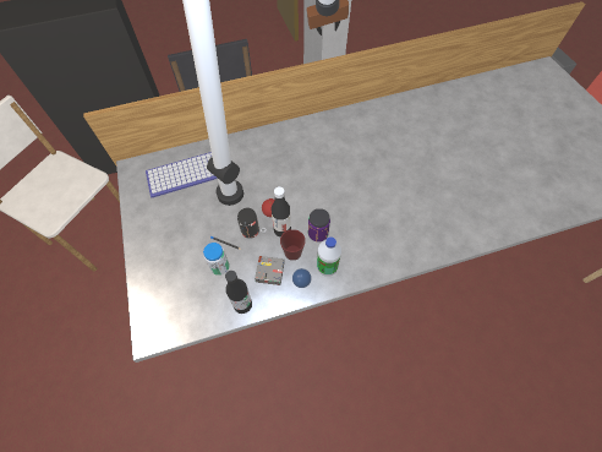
Measured point to point, the bottle @ (x=328, y=257) and the jar @ (x=318, y=224) are 12.7 centimeters apart.
Between point (x=203, y=172) and the jar @ (x=318, y=224), the one that comes first in depth is the jar @ (x=318, y=224).
Seen from the camera, the box @ (x=269, y=271) lies at a depth of 118.2 centimeters.
The camera is separated from the bottle @ (x=328, y=257) by 109.7 centimeters.
Point (x=294, y=234) appears at a camera distance of 120.8 centimeters.
In camera coordinates, point (x=231, y=245) has a depth of 125.2 centimeters.
Checking point (x=461, y=181) against point (x=225, y=148), the one with less depth is point (x=225, y=148).
